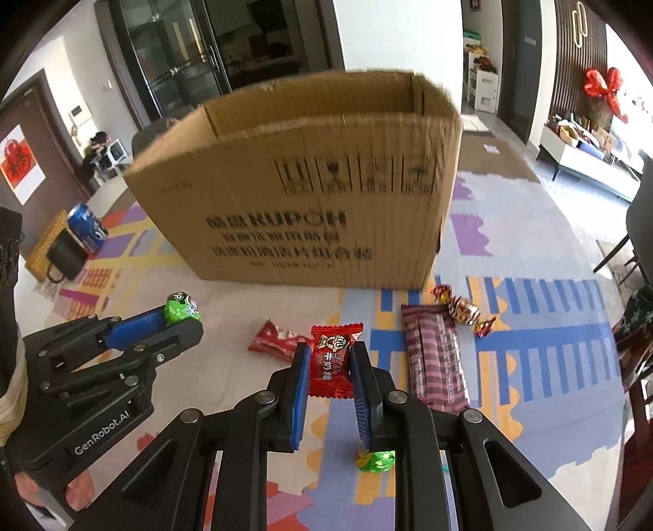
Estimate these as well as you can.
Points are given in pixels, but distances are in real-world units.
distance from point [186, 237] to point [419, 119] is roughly 7.5 in
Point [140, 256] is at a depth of 12.1 in.
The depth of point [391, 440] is 2.5 in.
